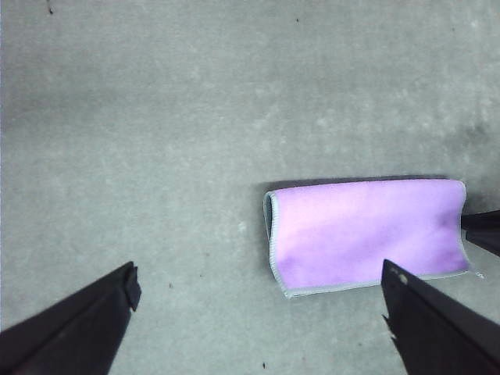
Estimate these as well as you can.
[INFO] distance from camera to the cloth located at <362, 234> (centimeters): 38.9
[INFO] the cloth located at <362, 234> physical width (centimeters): 11.6
